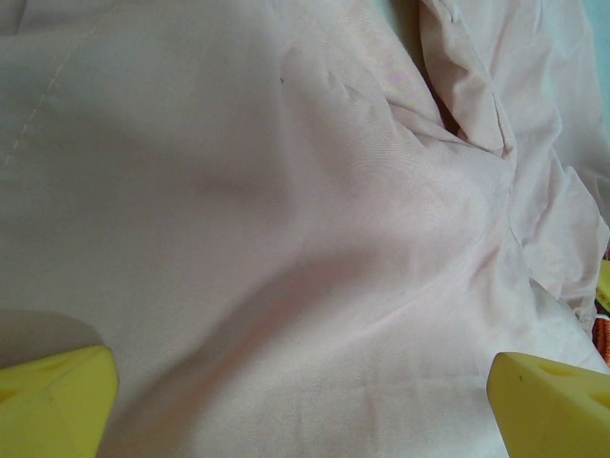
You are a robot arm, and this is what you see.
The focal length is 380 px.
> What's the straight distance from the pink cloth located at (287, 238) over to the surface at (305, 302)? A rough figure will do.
1in
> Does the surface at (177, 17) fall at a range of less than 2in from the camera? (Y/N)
N
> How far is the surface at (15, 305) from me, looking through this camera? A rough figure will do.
3in
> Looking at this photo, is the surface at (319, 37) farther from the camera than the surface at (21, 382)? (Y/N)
Y
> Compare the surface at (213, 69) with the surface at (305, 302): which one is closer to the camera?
the surface at (213, 69)
